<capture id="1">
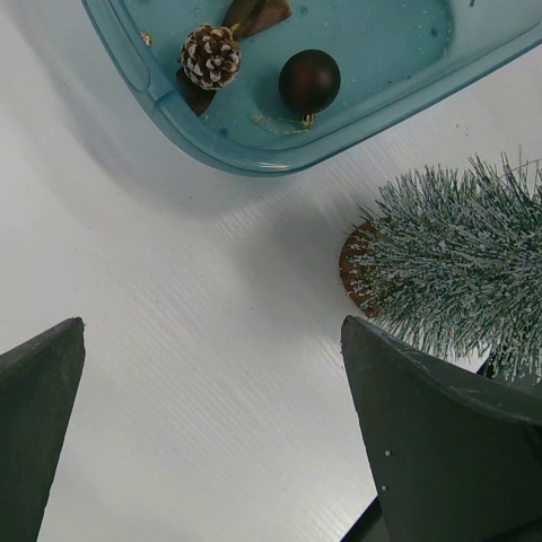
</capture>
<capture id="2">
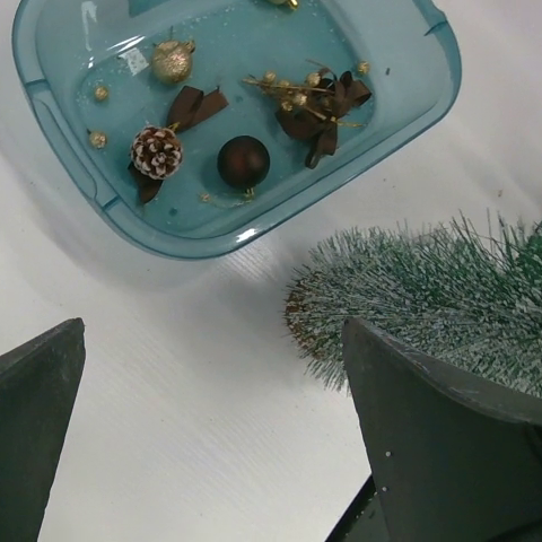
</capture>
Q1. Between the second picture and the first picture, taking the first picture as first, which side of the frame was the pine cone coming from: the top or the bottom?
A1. The top.

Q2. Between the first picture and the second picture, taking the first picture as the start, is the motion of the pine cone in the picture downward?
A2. Yes.

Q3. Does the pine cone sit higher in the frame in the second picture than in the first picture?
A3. No.

